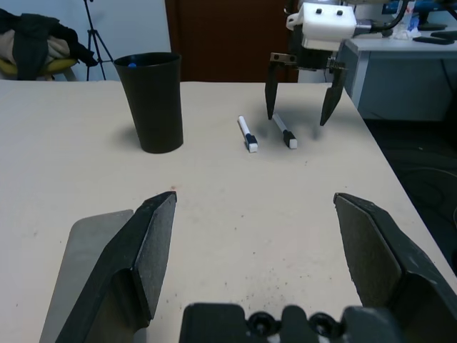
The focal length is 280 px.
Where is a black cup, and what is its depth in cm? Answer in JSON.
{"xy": [150, 75], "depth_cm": 31.1}
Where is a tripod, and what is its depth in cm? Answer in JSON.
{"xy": [94, 35], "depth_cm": 187.8}
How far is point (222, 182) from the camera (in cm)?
31.7
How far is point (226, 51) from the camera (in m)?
1.535
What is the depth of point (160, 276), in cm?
9.7
